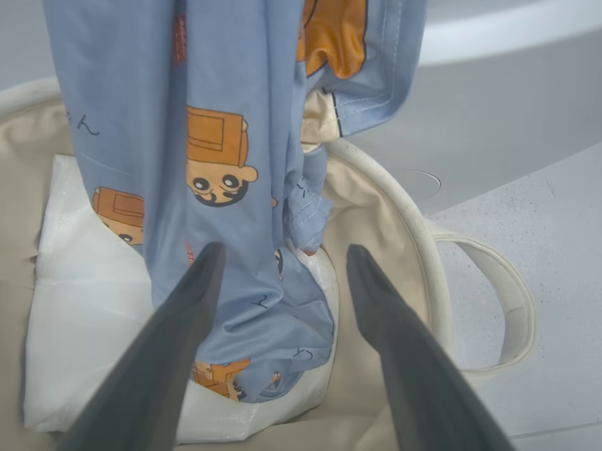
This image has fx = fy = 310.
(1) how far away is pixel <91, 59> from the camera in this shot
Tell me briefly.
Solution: About 12.9 cm.
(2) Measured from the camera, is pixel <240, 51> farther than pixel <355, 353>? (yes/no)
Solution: No
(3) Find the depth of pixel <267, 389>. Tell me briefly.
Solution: Approximately 23.8 cm.
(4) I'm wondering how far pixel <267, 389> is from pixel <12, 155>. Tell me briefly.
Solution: Straight line: 24.5 cm.
